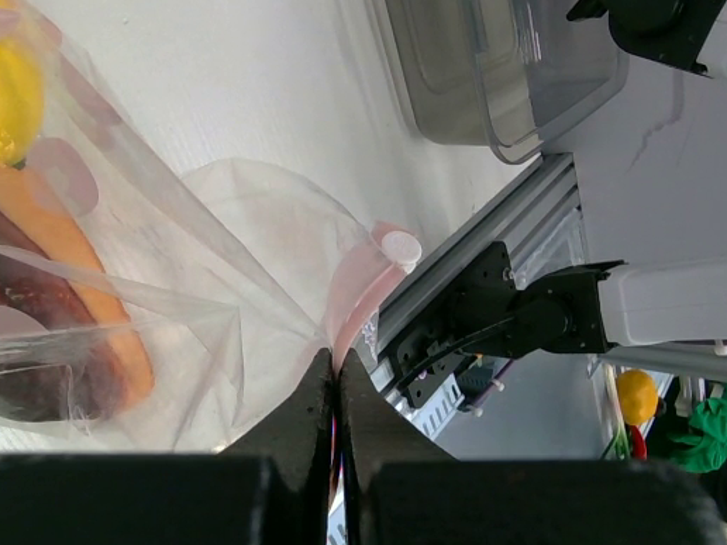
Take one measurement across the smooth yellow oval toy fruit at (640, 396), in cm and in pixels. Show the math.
Physical size ≈ 5.9 cm
Opposite edges: (619, 402), (657, 392)
Size in the image = √((657 − 619)² + (402 − 392)²) = 39 px
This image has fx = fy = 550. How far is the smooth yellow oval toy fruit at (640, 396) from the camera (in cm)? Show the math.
Distance = focal length × physical size / size in the image = 550 × 5.9 / 39 = 83.2 cm
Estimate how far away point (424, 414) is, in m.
0.509
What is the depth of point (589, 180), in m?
0.703
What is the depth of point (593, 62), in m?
0.585
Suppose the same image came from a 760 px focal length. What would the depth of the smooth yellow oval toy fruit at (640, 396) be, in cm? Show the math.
Distance = focal length × physical size / size in the image = 760 × 5.9 / 39 = 115.0 cm
